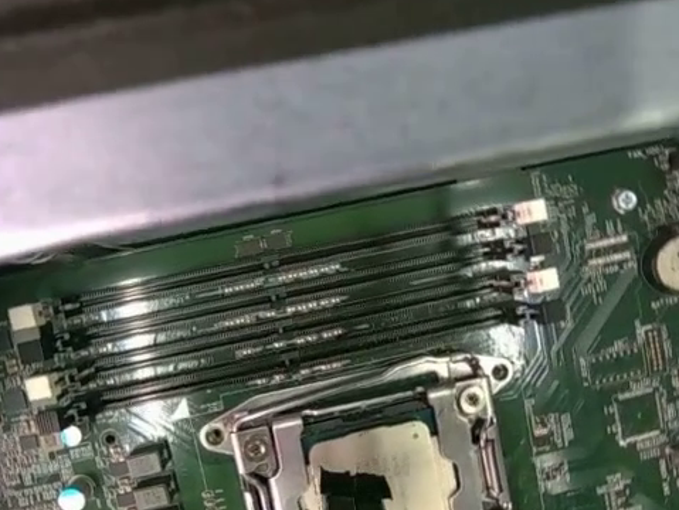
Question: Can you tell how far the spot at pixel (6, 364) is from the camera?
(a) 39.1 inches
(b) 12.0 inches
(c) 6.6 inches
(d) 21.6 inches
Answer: (c)

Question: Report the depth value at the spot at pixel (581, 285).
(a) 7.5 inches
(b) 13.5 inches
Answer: (a)

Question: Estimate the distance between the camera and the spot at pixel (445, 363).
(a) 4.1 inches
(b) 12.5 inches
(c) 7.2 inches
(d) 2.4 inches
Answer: (c)

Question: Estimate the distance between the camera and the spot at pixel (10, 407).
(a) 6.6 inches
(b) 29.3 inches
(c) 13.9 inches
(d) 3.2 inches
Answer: (a)

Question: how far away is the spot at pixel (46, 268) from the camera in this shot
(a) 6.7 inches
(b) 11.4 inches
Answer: (a)

